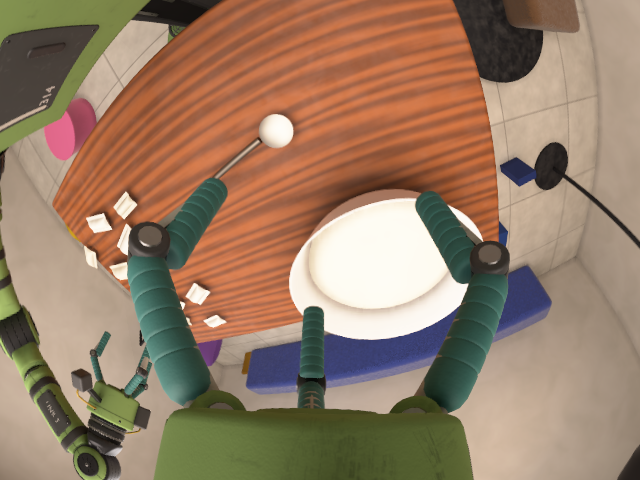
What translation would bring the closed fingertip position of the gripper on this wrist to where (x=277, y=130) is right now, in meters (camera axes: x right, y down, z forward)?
(-0.080, -0.210, 0.317)

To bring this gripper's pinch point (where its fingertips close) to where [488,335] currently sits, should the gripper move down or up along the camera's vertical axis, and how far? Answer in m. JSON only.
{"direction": "down", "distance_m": 0.024}

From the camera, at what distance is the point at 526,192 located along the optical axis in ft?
4.27

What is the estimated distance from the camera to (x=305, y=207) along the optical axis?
578mm

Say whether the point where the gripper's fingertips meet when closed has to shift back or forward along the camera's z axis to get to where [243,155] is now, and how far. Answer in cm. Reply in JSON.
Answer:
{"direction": "forward", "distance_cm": 35.3}

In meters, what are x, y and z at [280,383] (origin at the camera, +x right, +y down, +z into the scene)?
(-0.361, 1.311, 2.042)

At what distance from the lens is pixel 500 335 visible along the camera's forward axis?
1.54m

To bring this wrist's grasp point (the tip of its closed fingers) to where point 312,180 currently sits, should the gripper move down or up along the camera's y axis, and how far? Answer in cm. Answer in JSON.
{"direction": "up", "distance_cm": 13.0}

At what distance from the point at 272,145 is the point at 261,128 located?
41mm

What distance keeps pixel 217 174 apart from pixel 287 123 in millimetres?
191

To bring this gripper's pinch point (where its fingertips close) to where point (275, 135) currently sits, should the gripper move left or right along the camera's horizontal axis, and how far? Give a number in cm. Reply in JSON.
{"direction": "left", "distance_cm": 8.5}

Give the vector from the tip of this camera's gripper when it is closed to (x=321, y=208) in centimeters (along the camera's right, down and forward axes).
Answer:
(0.4, -7.4, 44.9)

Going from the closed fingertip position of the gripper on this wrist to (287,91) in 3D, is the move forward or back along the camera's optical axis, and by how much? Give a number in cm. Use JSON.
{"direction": "forward", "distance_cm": 28.7}

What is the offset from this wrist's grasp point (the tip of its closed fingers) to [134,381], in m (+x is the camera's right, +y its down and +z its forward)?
(-0.272, 0.206, 0.130)

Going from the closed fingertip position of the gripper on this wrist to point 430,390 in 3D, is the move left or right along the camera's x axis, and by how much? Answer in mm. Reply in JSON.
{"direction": "right", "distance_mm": 28}

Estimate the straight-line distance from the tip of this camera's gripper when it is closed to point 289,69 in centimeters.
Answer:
41.2

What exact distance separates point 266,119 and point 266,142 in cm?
4.7

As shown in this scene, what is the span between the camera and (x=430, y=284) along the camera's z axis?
0.62 metres

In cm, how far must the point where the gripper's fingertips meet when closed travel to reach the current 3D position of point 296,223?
48.1

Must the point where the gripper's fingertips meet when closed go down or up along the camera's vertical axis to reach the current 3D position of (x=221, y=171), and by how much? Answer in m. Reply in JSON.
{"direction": "up", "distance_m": 0.149}
